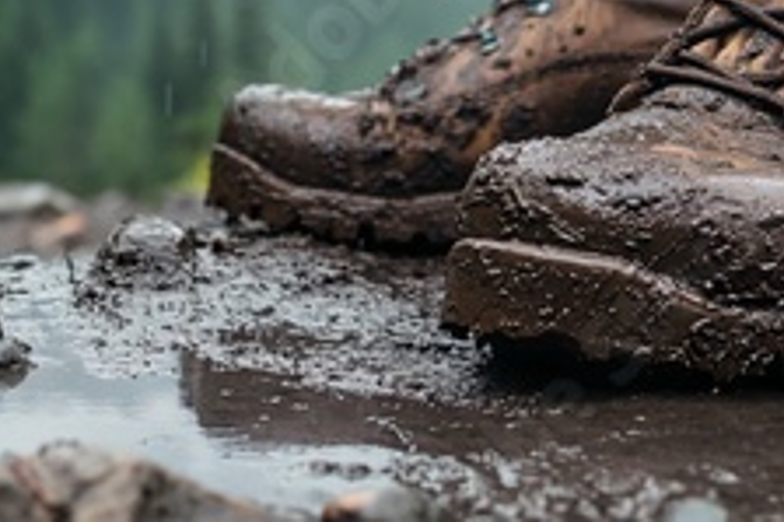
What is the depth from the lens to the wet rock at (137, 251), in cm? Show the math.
Edges: (97, 251), (195, 251)
True size across the line of sight ≈ 3.1 cm
Size in pixels = 195 - 97 = 98 px
Focal length ≈ 2910 px
Distance from the camera = focal length * true size / size in pixels = 2910 * 3.1 / 98 = 92.1 cm
